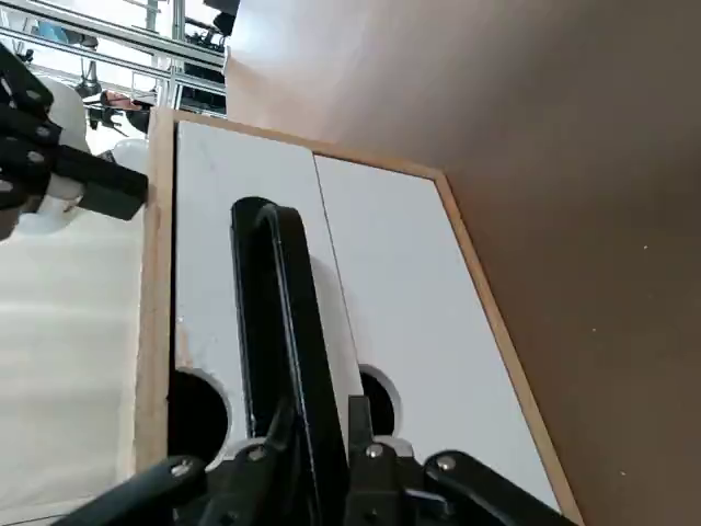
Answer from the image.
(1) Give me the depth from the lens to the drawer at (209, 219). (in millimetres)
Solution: The distance between the lens and the drawer at (209, 219) is 214 mm.
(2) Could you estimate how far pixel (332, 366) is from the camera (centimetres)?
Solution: Pixel (332, 366) lies at roughly 19.5 cm from the camera.
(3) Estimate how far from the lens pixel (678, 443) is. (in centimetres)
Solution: Pixel (678, 443) sits 18.3 cm from the camera.
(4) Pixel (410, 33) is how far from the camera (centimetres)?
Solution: Pixel (410, 33) has a depth from the camera of 39.4 cm.
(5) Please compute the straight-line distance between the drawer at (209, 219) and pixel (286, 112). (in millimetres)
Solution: The distance from the drawer at (209, 219) to pixel (286, 112) is 537 mm.
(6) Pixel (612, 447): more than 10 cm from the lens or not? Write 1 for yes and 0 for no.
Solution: 1
